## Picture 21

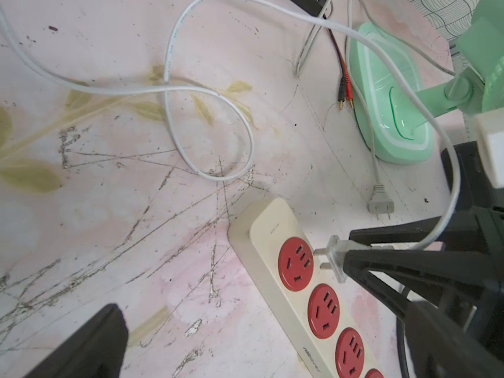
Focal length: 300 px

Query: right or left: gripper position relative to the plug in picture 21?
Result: left
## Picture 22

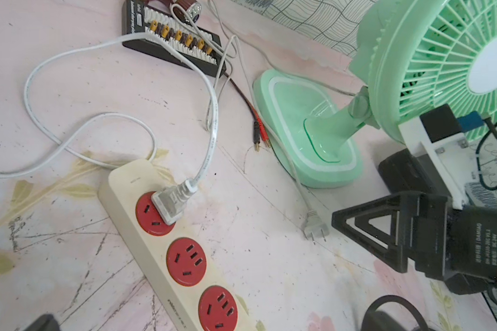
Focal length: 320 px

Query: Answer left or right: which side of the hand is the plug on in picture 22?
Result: left
